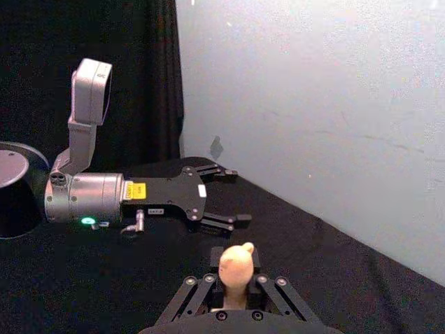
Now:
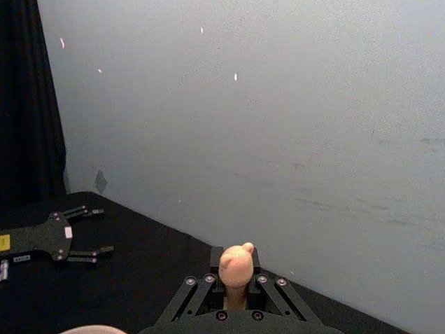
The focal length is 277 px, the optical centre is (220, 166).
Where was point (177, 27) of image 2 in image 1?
out of view
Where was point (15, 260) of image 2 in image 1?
[150, 211]
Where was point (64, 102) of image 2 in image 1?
[187, 65]
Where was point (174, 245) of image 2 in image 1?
[302, 226]
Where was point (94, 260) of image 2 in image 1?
[231, 227]
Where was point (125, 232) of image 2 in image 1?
[244, 203]
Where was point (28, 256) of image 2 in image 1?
[162, 210]
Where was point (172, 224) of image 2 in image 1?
[296, 202]
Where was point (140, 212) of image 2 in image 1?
[258, 184]
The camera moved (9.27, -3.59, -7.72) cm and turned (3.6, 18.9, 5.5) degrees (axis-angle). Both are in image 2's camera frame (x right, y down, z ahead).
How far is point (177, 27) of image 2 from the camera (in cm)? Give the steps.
In image 1: out of view, so can't triangulate
Depth ≈ 54.7 cm
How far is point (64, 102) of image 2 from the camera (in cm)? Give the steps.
In image 1: (187, 65)
Lens distortion: small
Corrected for the turn = (187, 65) rotated by (-3.6, -18.9, -5.5) degrees = (79, 83)
Shift in y = 83 − 102 = -19 px
Pixels from centre = 83 − 166 = -83 px
Depth = (focal length × move down − pixels from centre × move ahead) ÷ shift = (277 × (-3.59) − (-83) × (-7.72)) ÷ (-19) = (-994.43 − 640.76) ÷ (-19) = -1635.19 ÷ (-19) = 86.1 cm
